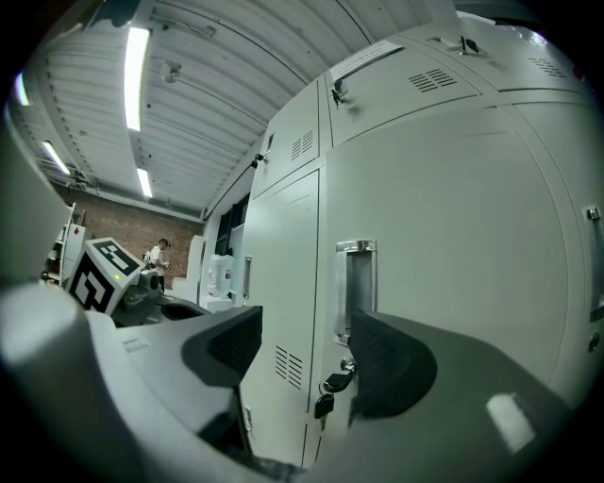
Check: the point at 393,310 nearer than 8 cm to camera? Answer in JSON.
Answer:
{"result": false}
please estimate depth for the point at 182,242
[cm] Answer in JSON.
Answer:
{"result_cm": 356.7}
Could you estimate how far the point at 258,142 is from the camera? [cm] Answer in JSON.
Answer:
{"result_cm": 168.3}
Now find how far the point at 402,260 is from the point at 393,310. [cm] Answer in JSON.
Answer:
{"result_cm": 4.9}
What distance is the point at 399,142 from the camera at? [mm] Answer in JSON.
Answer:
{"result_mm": 140}
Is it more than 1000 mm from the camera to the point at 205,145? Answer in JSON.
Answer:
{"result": true}
